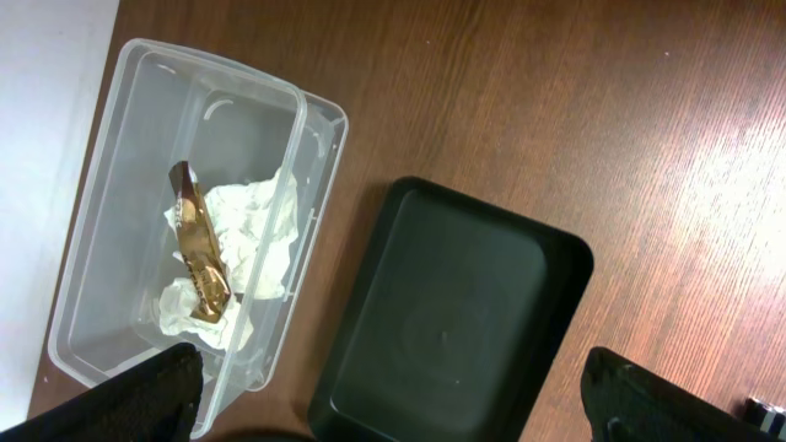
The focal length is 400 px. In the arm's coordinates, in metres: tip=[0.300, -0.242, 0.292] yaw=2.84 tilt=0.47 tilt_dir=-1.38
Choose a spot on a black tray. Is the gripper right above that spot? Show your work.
Black tray: pixel (473, 275)
Spot straight below the gripper: (463, 252)
Offset right in the picture ≈ 0.010 m
Offset up in the picture ≈ -0.023 m
Picture right, in the arm's axes = (cos(yaw), sin(yaw)) = (cos(2.84), sin(2.84)) = (-0.955, 0.297)
Picture up, in the arm's axes = (-sin(yaw), cos(yaw)) = (-0.297, -0.955)
Move = offset right × picture right + offset up × picture up = 0.010 × (-0.955, 0.297) + (-0.023) × (-0.297, -0.955) = (-0.003, 0.025) m
New position = tip + move = (0.300, -0.242) + (-0.003, 0.025) = (0.297, -0.217) m
Length of the move = √((-0.003)² + 0.025²) = 0.025 m
Lined up (within 0.02 m)? 0.025 ≥ 0.02, so no
